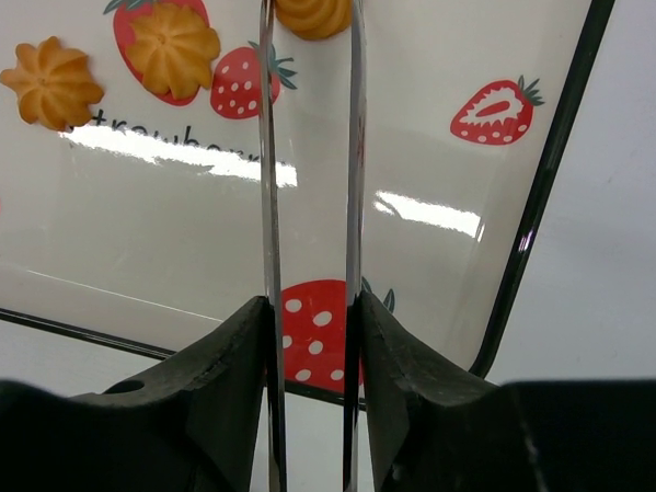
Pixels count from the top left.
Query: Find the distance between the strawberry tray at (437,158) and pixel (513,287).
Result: 7.2 centimeters
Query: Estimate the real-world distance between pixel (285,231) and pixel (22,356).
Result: 15.9 centimeters
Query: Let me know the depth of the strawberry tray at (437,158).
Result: 21.1 centimeters
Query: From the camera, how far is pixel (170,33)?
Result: 20.2 centimeters
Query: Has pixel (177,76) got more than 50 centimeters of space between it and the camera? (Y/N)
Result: N
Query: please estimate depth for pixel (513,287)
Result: 20.8 centimeters
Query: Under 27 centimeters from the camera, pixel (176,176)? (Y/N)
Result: Y
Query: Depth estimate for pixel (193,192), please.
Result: 21.5 centimeters
